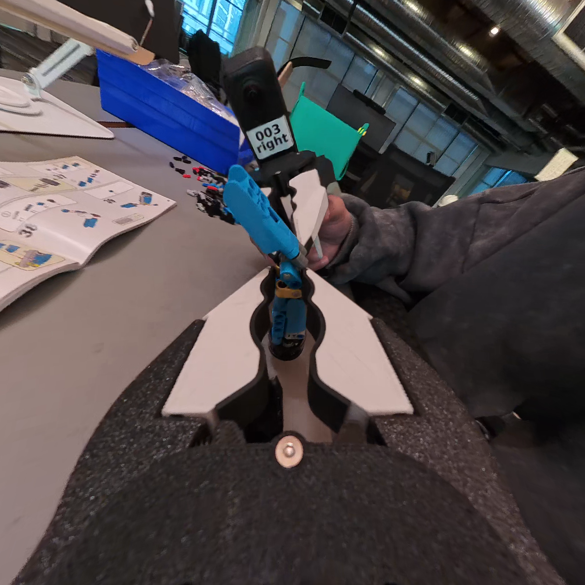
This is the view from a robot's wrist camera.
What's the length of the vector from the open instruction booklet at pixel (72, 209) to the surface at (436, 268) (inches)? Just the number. 18.0
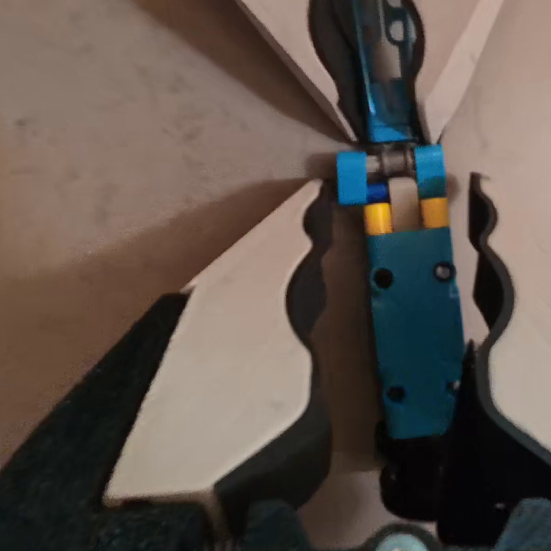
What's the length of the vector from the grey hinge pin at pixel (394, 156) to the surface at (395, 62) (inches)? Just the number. 1.2
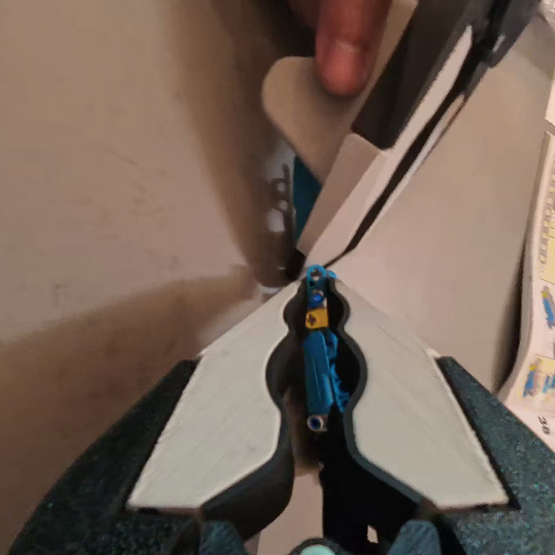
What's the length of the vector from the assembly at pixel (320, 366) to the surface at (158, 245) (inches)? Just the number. 3.3
